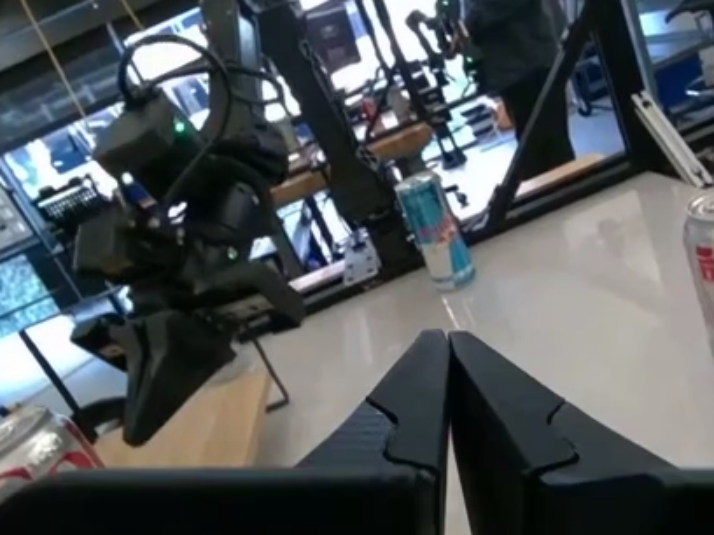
Please determine how far apart pixel (121,165) and pixel (422,324) are. I need it in mm.

Approximately 369 millimeters

At what distance from the camera does pixel (121,165) appear (mm)?

Approximately 356 millimeters

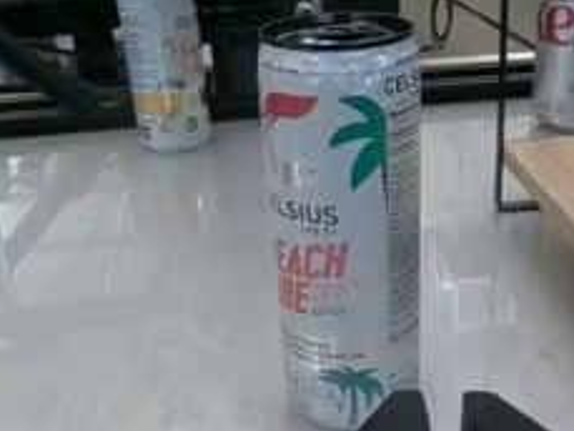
Please determine how far apart pixel (495,244) and pixel (472,141) are. I need it in mm.

Approximately 188 millimeters

At what distance from the camera does pixel (204,414) appear (mm)?

Approximately 351 millimeters

